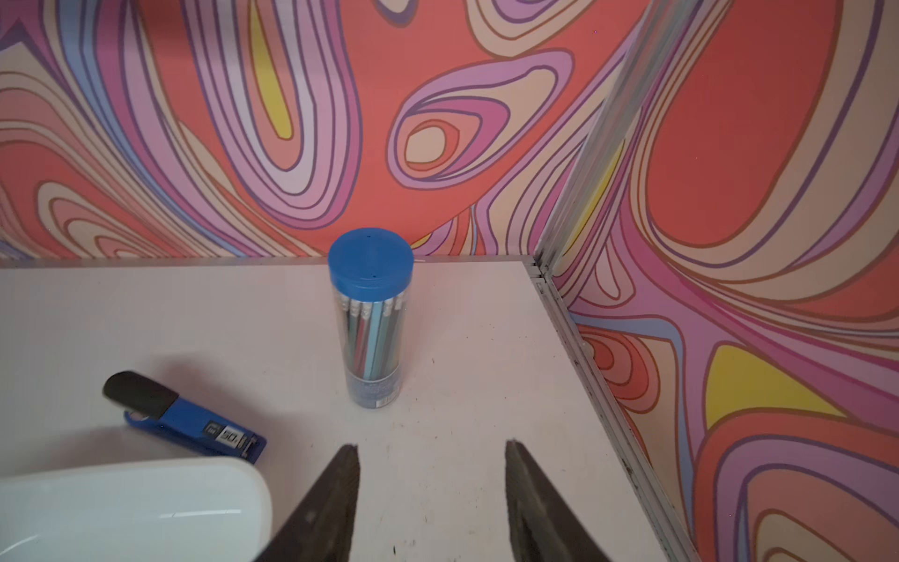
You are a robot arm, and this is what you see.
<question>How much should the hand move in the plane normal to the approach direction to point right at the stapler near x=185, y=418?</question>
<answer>left: 24.1 cm; down: 15.7 cm</answer>
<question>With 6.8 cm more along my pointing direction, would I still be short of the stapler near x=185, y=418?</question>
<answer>yes</answer>
